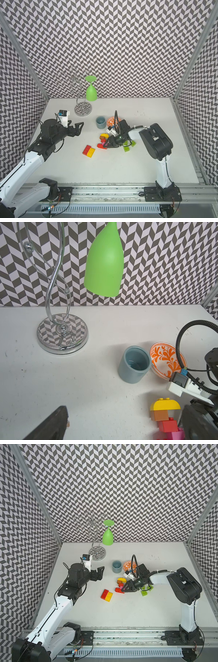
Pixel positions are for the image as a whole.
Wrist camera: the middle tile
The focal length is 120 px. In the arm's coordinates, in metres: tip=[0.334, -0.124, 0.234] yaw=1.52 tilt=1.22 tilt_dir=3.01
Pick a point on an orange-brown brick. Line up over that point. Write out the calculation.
Orange-brown brick: at (159, 415)
Spot straight below the gripper: (95, 439)
Error right in the picture ≈ 0.140 m
Error up in the picture ≈ 0.042 m
Picture right, in the arm's axes = (cos(yaw), sin(yaw)) = (cos(1.52), sin(1.52)) = (0.051, 0.999)
Picture up, in the arm's axes = (-sin(yaw), cos(yaw)) = (-0.999, 0.051)
Move = error right · picture right + error up · picture up = 0.140 · (0.051, 0.999) + 0.042 · (-0.999, 0.051) = (-0.035, 0.142) m
Target = tip + move = (0.334, -0.124) + (-0.035, 0.142) = (0.299, 0.018) m
Distance to move = √((-0.035)² + 0.142²) = 0.146 m
Lined up to begin with (within 0.02 m)? 0.146 ≥ 0.02, so no
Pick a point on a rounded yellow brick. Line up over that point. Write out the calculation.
Rounded yellow brick: at (164, 405)
Spot straight below the gripper: (95, 439)
Error right in the picture ≈ 0.156 m
Error up in the picture ≈ 0.062 m
Picture right, in the arm's axes = (cos(yaw), sin(yaw)) = (cos(1.52), sin(1.52)) = (0.051, 0.999)
Picture up, in the arm's axes = (-sin(yaw), cos(yaw)) = (-0.999, 0.051)
Move = error right · picture right + error up · picture up = 0.156 · (0.051, 0.999) + 0.062 · (-0.999, 0.051) = (-0.054, 0.159) m
Target = tip + move = (0.334, -0.124) + (-0.054, 0.159) = (0.280, 0.035) m
Distance to move = √((-0.054)² + 0.159²) = 0.168 m
Lined up to begin with (within 0.02 m)? 0.168 ≥ 0.02, so no
